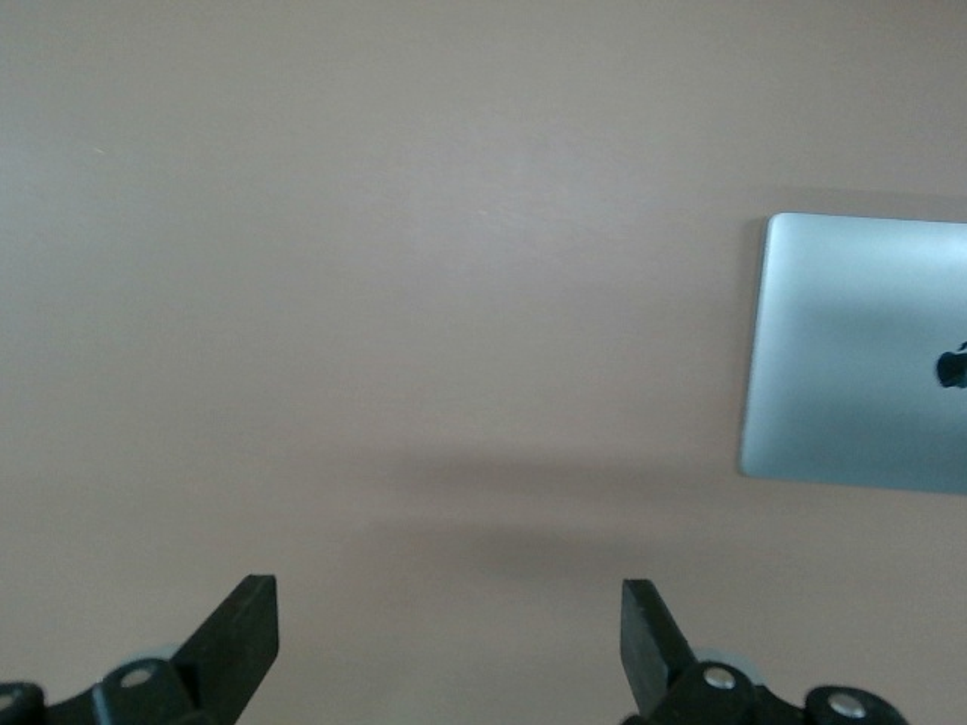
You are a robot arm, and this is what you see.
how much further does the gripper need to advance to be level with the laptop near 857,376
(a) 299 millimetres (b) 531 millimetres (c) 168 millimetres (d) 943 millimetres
a
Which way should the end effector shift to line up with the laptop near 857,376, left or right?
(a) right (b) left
a
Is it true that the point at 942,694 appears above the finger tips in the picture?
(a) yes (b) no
b
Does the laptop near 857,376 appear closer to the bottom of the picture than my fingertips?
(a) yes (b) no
b
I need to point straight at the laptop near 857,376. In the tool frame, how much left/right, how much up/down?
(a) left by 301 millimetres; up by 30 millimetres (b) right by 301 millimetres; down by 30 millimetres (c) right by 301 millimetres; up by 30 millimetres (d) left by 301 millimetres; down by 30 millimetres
c
